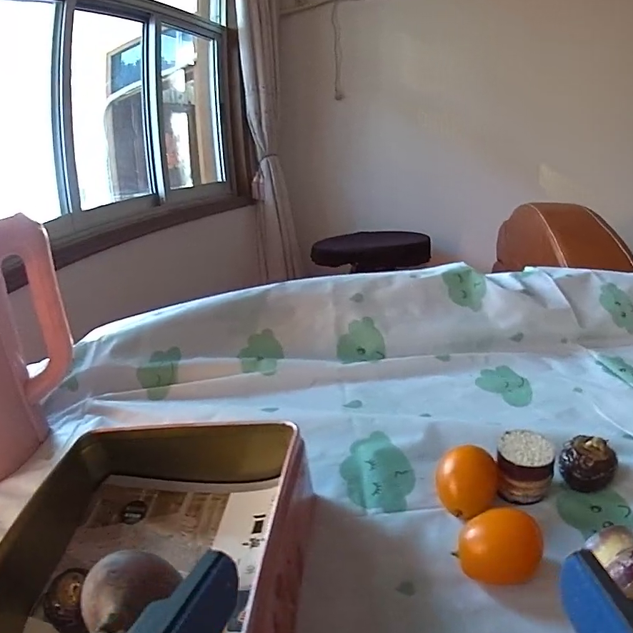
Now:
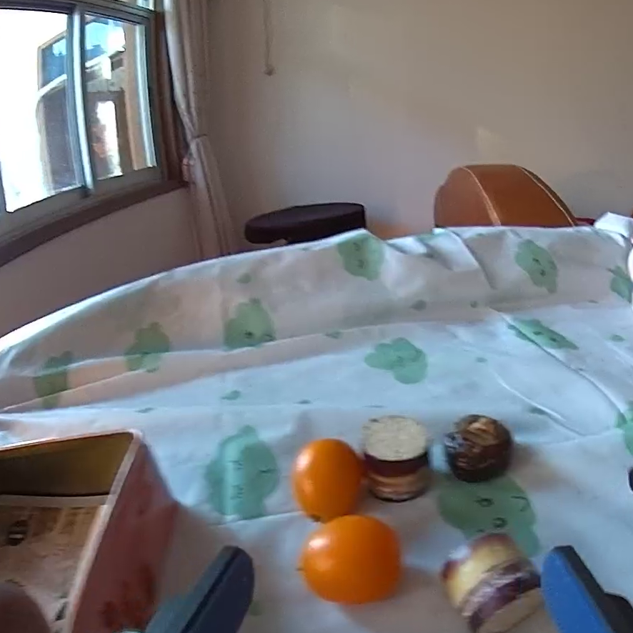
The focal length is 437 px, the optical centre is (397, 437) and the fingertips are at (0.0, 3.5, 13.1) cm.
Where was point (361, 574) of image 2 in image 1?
[509, 559]
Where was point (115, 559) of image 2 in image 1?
[283, 536]
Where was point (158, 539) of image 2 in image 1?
[305, 525]
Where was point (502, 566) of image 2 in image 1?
[630, 550]
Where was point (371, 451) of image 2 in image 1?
[509, 458]
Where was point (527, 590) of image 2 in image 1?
out of view
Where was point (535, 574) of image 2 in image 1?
out of view
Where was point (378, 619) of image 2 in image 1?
[519, 599]
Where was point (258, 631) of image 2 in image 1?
[413, 607]
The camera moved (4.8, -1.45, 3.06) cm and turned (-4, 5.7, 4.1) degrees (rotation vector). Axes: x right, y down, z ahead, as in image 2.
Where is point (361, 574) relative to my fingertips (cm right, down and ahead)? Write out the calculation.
In image 1: (509, 559)
Lens distortion: too large to triangulate
Depth ≈ 15.3 cm
Right of the camera ≈ -1.3 cm
Down from the camera ≈ 5.0 cm
From the fingertips = (right, down, depth) - fingertips = (-1.3, 5.0, 15.3) - (0.0, 3.5, 13.1) = (-1.3, 1.5, 2.2) cm
Would the fingertips close on that exact spot? no
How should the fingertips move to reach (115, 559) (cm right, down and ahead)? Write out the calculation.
In image 1: (283, 536)
Lens distortion: too large to triangulate
Depth ≈ 13.8 cm
Right of the camera ≈ -10.8 cm
Down from the camera ≈ 4.7 cm
From the fingertips = (right, down, depth) - fingertips = (-10.8, 4.7, 13.8) - (0.0, 3.5, 13.1) = (-10.8, 1.2, 0.7) cm
Would the fingertips close on that exact spot? no
